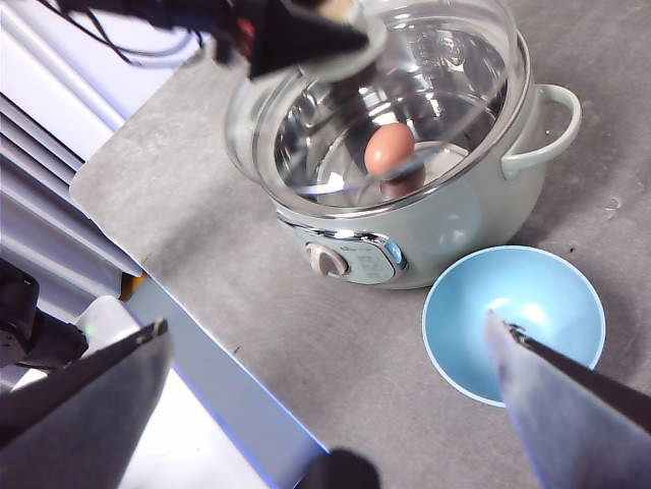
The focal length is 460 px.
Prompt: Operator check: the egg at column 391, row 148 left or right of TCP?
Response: right

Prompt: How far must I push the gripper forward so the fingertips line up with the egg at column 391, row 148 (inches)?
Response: 11.8

